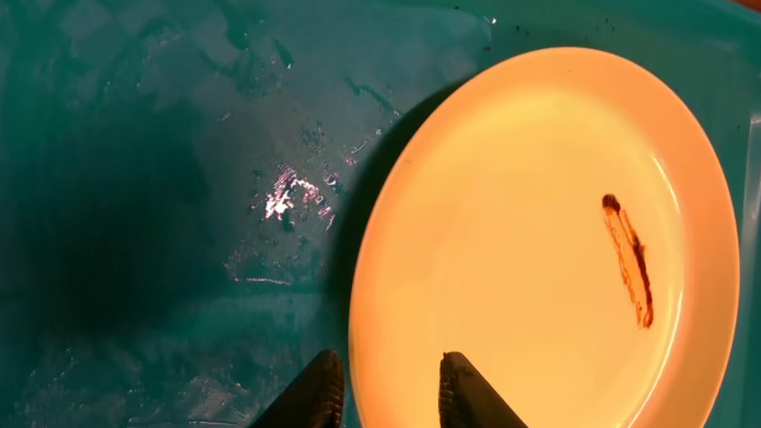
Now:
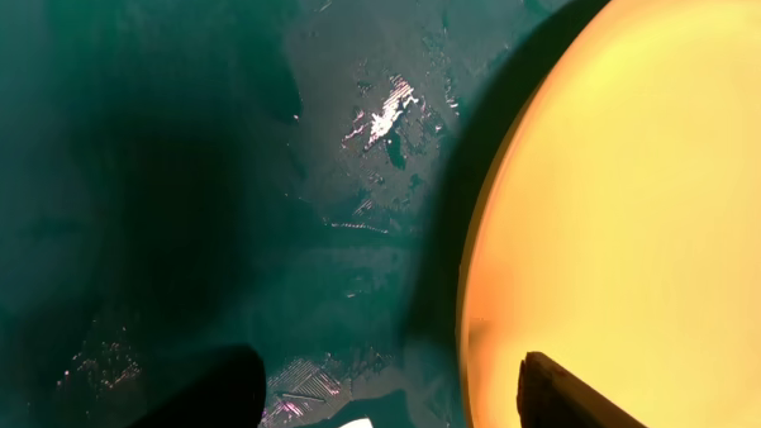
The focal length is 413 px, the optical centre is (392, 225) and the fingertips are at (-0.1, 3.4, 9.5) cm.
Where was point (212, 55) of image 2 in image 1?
[136, 156]
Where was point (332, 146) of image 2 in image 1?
[234, 219]
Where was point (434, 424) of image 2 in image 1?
out of view
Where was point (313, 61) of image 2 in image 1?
[216, 157]
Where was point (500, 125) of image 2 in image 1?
[370, 196]
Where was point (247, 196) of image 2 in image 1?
[166, 261]
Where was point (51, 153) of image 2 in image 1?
[2, 238]
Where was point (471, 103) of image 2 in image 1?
[347, 182]
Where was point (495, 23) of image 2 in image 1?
[358, 121]
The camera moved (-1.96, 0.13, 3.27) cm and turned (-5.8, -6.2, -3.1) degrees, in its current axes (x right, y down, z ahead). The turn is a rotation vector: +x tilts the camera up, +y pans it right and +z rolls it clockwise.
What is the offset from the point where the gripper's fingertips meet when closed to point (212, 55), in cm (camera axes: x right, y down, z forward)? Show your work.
Match in image 1: (136, 156)
Lens distortion: small
With the camera's turn undone = (136, 156) rotated by (5.8, 6.2, 3.1) degrees = (194, 105)
Disparity in y = 105 - 55 = 50 px
Pixels from centre = 105 - 225 = -120 px
Depth = (focal length × move down - pixels from centre × move ahead) / disparity = (413 × 0.13 - (-120) × 3.27) / 50 = (53.69 - (-392.4)) / 50 = 446.09 / 50 = 8.9 cm
Right of the camera = (x - centre x) × depth / focal length = (212 - 392) × 8.9 / 413 = -3.9 cm
Down from the camera = (y - centre y) × depth / focal length = (55 - 225) × 8.9 / 413 = -3.7 cm
From the fingertips = (right, down, depth) - fingertips = (-3.9, -3.7, 8.9) - (-0.1, 3.4, 9.5) = (-3.8, -7.1, -0.6) cm
Would the fingertips close on that exact spot? no
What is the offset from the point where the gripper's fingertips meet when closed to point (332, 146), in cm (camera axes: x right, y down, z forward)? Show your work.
Match in image 1: (234, 219)
Lens distortion: small
With the camera's turn undone = (234, 219) rotated by (5.8, 6.2, 3.1) degrees = (284, 171)
Disparity in x = 284 - 332 = -48 px
Pixels from centre = 284 - 392 = -108 px
Depth = (focal length × move right - pixels from centre × move ahead) / disparity = (413 × (-1.96) - (-108) × 3.27) / (-48) = (-809.48 - (-353.16)) / (-48) = -456.32 / (-48) = 9.5 cm
Right of the camera = (x - centre x) × depth / focal length = (332 - 392) × 9.5 / 413 = -1.4 cm
Down from the camera = (y - centre y) × depth / focal length = (146 - 225) × 9.5 / 413 = -1.8 cm
From the fingertips = (right, down, depth) - fingertips = (-1.4, -1.8, 9.5) - (-0.1, 3.4, 9.5) = (-1.3, -5.2, 0.0) cm
Would the fingertips close on that exact spot? no
